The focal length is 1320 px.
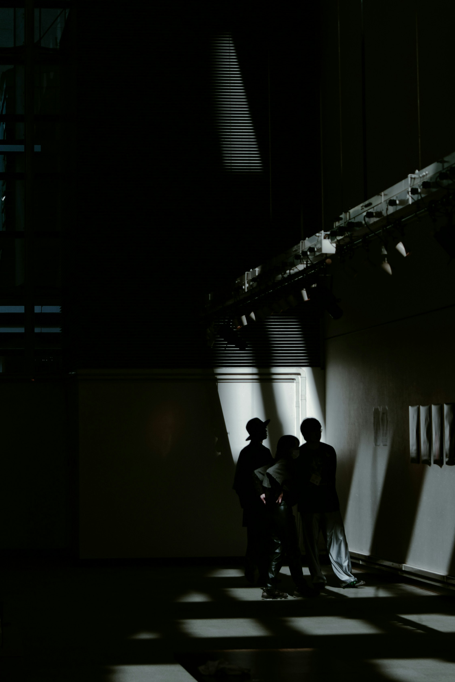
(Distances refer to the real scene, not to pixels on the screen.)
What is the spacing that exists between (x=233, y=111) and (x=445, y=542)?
6266 mm

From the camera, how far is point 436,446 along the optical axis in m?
12.0

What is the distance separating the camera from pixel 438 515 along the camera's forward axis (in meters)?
12.1

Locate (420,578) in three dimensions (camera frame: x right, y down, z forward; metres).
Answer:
(1.82, 2.24, 12.61)

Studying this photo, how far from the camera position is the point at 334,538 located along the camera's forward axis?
1216 centimetres

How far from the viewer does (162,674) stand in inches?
321

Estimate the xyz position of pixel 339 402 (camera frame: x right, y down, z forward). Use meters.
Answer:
(1.29, 0.70, 15.32)

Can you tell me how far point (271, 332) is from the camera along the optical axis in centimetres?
1589

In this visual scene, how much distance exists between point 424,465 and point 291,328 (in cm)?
386

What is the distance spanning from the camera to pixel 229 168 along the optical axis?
51.6 ft

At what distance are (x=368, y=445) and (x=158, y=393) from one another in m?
2.71

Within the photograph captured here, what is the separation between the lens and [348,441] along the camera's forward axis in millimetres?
15011

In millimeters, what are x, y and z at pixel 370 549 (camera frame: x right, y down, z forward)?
(1525, 2222, 14230)

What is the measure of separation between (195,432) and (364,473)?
223 centimetres

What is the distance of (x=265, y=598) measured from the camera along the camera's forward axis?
38.8ft

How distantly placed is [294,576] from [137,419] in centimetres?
408

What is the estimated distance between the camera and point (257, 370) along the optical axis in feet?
52.0

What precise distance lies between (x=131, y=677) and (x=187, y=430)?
762cm
